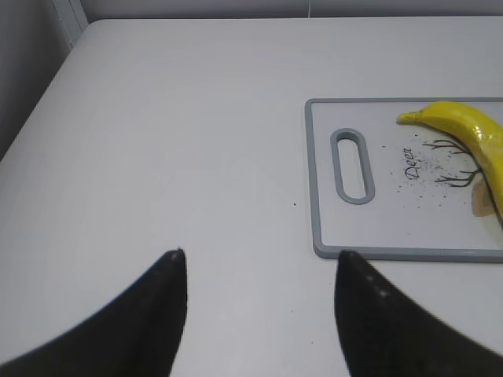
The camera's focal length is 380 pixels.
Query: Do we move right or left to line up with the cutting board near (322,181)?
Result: right
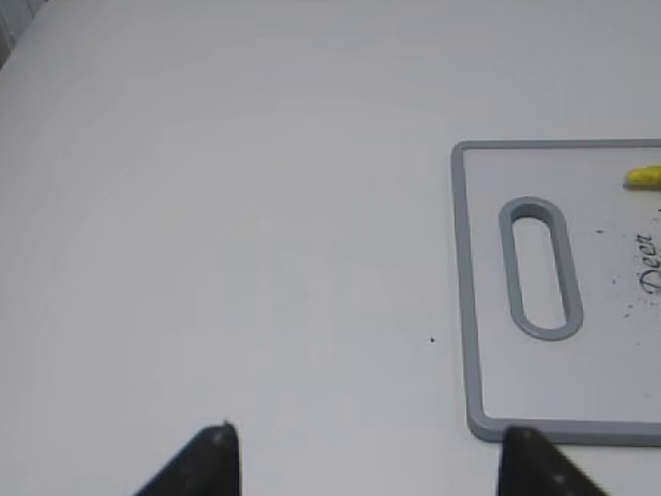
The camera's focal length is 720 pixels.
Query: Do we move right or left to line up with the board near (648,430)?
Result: right
